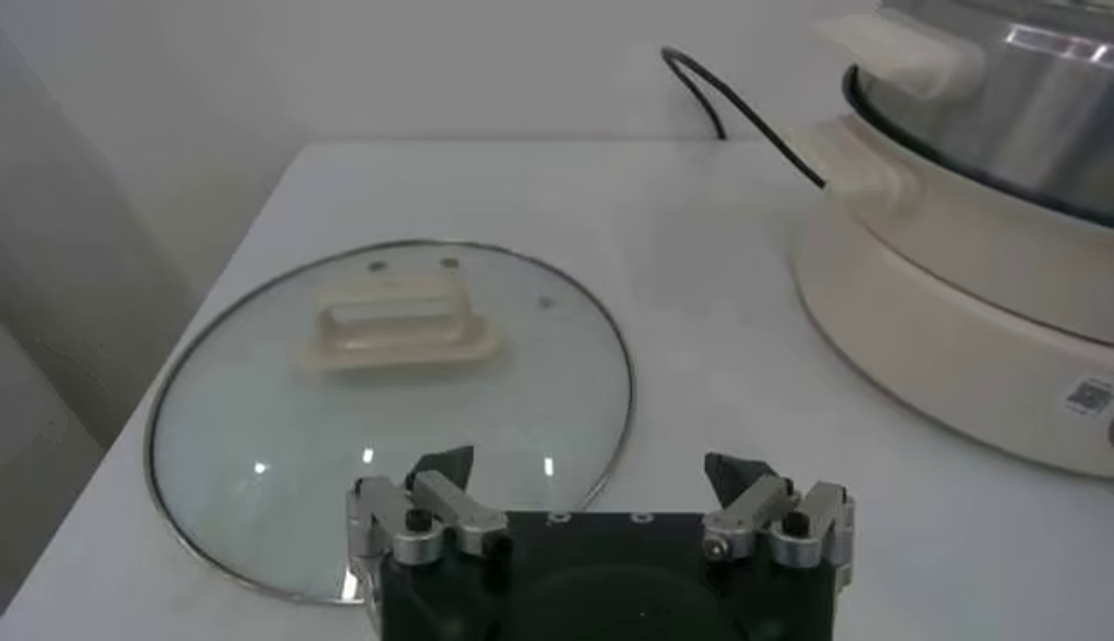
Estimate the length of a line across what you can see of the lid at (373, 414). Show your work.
Actual size ≈ 28.0 cm
Edges: (158, 503), (610, 317)
Apparent size = √((610 - 158)² + (503 - 317)²) = 489 px
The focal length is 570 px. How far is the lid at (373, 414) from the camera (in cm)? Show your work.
Distance = focal length · actual size / apparent size = 570 · 28.0 / 489 = 32.6 cm
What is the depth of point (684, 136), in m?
0.631
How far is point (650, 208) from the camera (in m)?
0.522
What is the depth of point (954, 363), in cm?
31.6
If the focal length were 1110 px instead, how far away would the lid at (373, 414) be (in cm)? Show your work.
Distance = focal length · actual size / apparent size = 1110 · 28.0 / 489 = 63.6 cm
